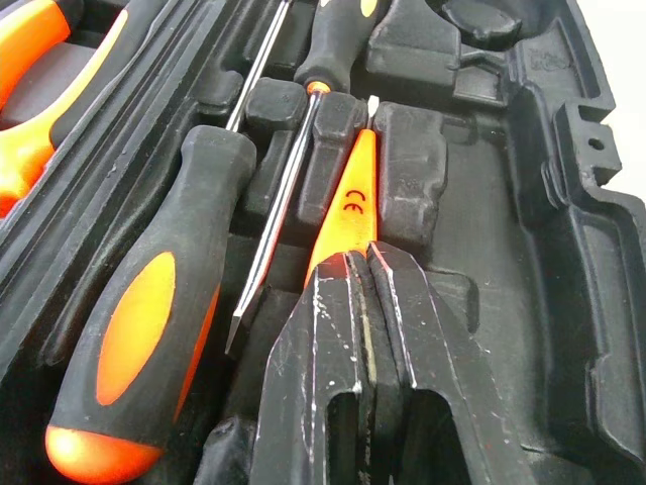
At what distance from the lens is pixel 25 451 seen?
0.074 meters

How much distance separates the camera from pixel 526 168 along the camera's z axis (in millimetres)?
129

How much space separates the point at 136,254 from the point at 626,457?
4.26 inches

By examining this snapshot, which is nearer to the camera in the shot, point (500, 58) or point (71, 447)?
point (71, 447)

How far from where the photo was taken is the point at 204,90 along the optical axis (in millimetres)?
123

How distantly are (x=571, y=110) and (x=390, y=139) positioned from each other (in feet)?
0.190

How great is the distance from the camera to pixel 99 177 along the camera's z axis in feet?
0.322

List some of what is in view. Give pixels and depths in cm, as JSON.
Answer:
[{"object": "slim orange tester screwdriver", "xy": [347, 197], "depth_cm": 10.8}]

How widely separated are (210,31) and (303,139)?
50mm

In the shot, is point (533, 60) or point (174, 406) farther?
point (533, 60)

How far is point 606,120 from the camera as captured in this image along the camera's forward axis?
5.97 inches

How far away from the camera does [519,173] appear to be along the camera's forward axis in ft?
0.434

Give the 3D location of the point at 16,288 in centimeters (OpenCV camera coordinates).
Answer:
(-6.3, 1.0, 8.2)

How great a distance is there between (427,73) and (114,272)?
4.83 inches

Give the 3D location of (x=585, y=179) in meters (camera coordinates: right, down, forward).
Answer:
(0.073, -0.017, 0.109)

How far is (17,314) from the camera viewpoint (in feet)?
0.259

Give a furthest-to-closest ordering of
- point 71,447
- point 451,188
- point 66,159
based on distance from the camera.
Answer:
1. point 451,188
2. point 66,159
3. point 71,447

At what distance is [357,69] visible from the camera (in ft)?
0.480
